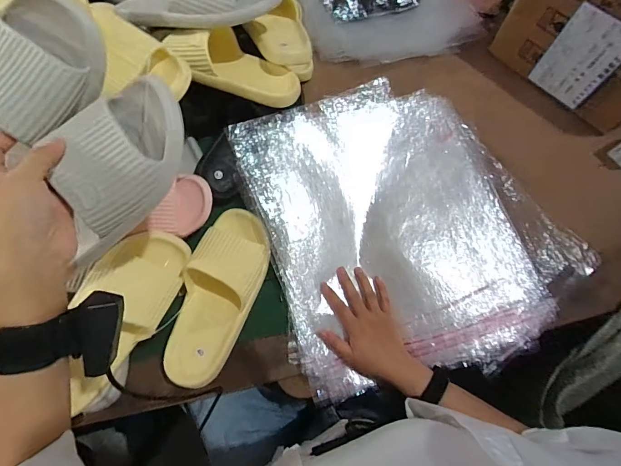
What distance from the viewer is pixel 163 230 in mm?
497

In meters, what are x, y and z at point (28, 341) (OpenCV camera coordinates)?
(-0.223, 0.086, 0.275)

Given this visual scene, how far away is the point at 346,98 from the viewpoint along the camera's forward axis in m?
0.56

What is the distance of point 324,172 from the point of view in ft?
1.78

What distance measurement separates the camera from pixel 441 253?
1.709 feet

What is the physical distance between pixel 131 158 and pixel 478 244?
1.529 feet

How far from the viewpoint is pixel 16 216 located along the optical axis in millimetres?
268

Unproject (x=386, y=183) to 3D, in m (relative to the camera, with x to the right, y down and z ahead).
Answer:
(0.122, -0.079, 0.558)

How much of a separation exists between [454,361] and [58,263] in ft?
1.66

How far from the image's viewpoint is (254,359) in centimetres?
50.2

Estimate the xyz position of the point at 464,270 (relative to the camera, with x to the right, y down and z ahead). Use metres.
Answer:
(0.226, 0.056, 0.510)

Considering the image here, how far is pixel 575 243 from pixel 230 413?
2.030 feet

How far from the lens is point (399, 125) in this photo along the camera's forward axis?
57.2 cm

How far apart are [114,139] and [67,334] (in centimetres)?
17.4

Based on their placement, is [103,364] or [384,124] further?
[384,124]

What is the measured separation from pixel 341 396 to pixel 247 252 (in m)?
0.25

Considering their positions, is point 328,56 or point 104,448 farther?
point 104,448

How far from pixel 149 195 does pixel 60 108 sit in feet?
0.37

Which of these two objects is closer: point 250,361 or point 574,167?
point 250,361

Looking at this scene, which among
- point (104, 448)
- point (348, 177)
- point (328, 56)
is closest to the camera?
point (348, 177)

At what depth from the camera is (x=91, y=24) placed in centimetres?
31.2

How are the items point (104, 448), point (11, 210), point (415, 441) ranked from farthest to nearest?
point (104, 448)
point (415, 441)
point (11, 210)

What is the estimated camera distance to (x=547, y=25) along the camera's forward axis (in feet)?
1.94
